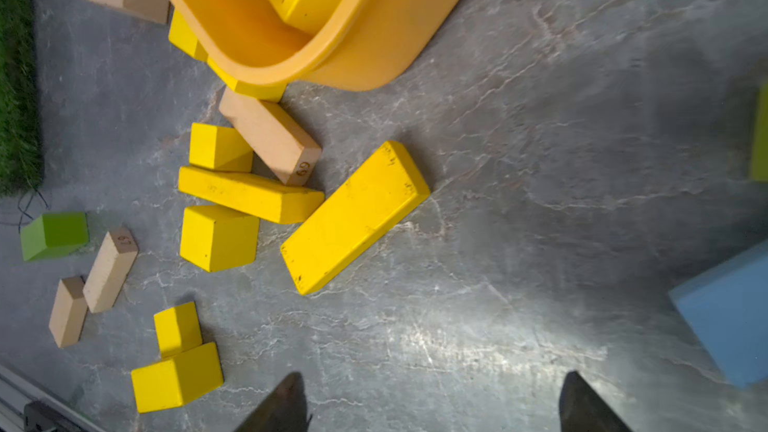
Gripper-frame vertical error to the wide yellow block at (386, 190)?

1.7 centimetres up

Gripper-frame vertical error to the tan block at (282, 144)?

2.5 centimetres up

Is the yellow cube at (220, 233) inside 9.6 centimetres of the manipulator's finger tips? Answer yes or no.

no

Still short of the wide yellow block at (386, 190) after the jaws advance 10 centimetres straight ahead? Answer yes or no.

no

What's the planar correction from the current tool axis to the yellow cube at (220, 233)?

12.3 centimetres left, 2.2 centimetres down

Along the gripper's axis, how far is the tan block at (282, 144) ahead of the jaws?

12.3 centimetres

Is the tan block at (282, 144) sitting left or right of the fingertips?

left

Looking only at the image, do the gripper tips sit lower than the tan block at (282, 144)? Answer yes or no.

yes

